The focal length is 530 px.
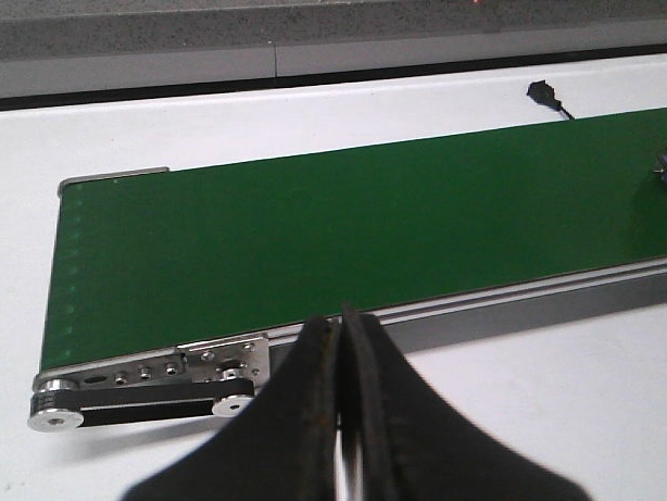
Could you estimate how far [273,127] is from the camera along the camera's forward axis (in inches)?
21.37

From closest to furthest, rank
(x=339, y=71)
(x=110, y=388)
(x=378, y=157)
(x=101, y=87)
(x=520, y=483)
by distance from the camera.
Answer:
(x=520, y=483) < (x=110, y=388) < (x=378, y=157) < (x=101, y=87) < (x=339, y=71)

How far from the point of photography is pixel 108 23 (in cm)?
48.9

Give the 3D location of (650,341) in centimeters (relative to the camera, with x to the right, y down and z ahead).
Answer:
(23.9, 6.9, 40.8)

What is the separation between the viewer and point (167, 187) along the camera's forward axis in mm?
395

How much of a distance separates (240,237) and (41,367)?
5.49 inches

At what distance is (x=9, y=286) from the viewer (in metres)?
0.418

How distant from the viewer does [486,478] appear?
6.1 centimetres

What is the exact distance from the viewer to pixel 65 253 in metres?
0.356

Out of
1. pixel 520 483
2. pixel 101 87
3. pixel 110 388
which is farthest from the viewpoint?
pixel 101 87

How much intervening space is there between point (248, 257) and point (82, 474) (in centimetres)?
16.7

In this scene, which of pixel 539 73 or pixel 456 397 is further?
pixel 539 73

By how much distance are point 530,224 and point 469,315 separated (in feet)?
0.264

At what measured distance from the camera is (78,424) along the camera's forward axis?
306 millimetres

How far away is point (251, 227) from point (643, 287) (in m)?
0.296

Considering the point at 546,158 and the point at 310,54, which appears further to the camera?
the point at 310,54

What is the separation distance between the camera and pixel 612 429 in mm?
366

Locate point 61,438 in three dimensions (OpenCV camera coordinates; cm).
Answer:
(-17.5, 12.0, 35.2)

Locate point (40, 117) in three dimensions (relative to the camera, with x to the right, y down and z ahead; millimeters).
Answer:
(-294, -133, 537)

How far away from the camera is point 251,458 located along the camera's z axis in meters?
0.065

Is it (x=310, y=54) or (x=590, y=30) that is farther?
(x=590, y=30)

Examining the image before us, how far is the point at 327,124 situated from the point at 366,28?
108 mm

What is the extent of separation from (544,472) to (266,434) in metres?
0.034
